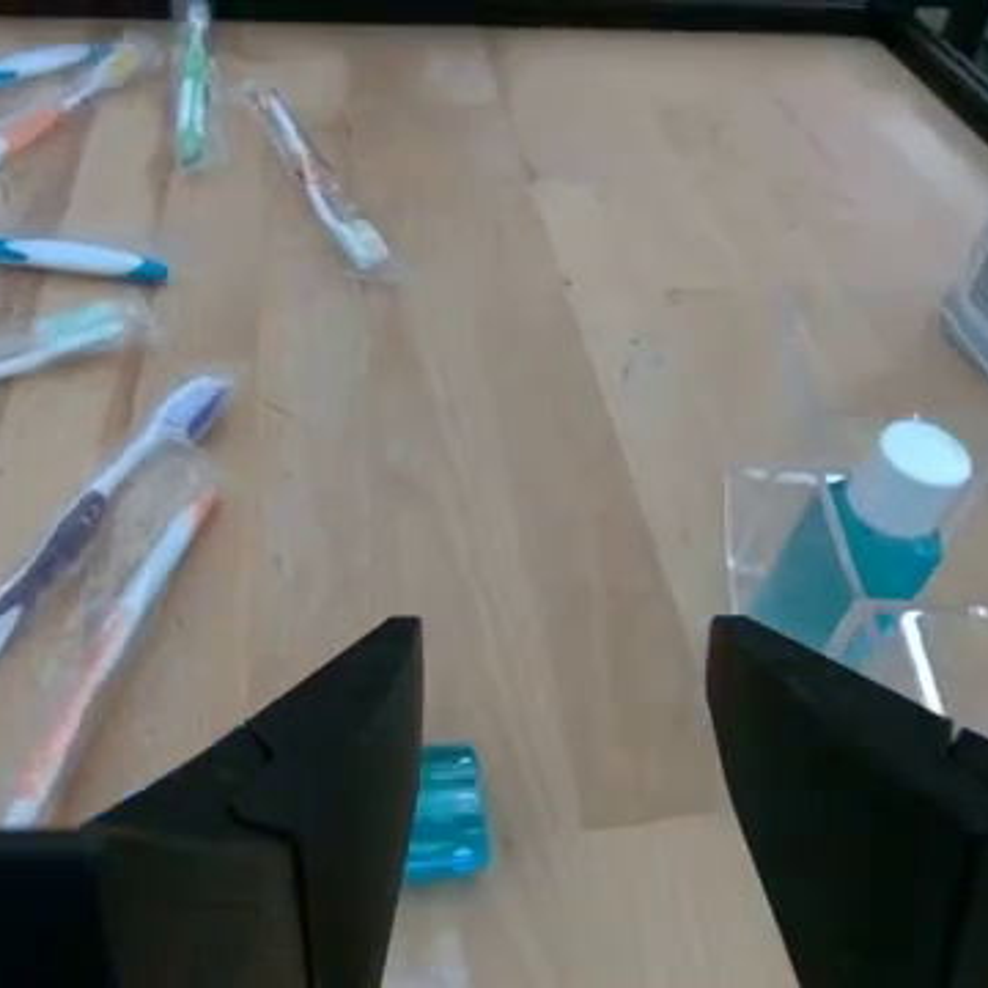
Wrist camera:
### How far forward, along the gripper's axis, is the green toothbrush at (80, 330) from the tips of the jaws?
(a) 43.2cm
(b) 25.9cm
(b)

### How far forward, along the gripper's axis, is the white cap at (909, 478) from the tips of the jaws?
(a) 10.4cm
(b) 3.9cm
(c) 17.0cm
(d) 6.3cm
(a)

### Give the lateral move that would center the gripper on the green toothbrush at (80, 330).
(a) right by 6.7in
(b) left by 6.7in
(b)

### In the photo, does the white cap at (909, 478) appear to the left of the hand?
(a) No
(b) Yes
(a)

